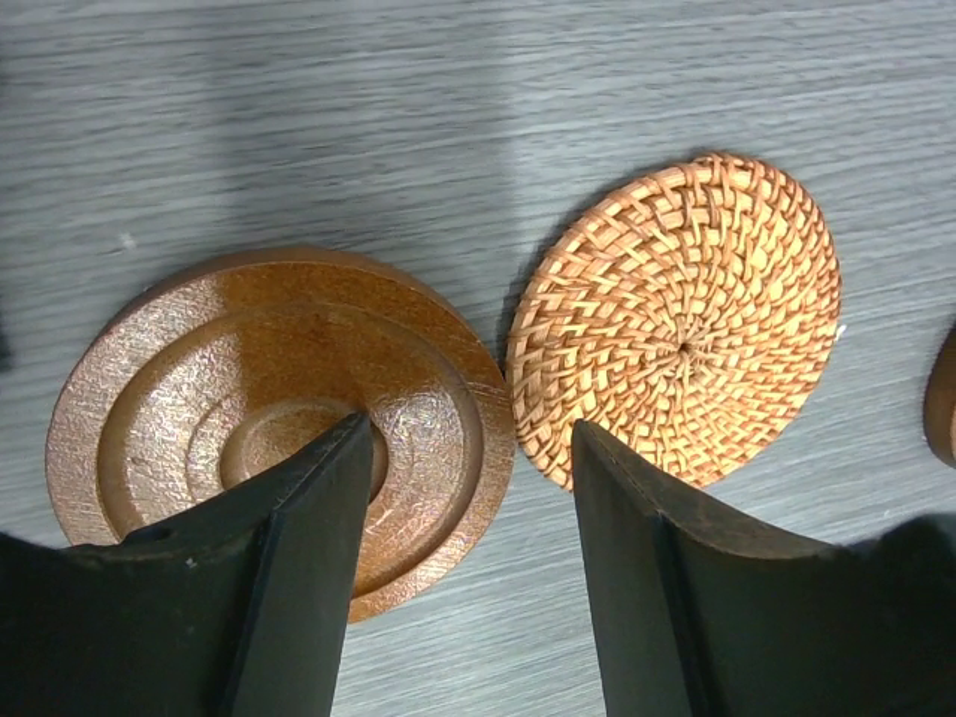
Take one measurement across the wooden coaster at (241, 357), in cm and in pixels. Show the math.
Real span ~ 10.4 cm
Edge pixels: (79, 361), (508, 481)
Span in pixels = sqrt((508 - 79)**2 + (481 - 361)**2) = 445 px
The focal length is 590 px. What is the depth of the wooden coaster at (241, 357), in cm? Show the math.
Depth = focal length * real span / span in pixels = 590 * 10.4 / 445 = 13.8 cm
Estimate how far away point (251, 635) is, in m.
0.07
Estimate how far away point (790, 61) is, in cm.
14.3
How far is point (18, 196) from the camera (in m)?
0.11
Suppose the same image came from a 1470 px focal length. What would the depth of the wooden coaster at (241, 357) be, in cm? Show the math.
Depth = focal length * real span / span in pixels = 1470 * 10.4 / 445 = 34.4 cm
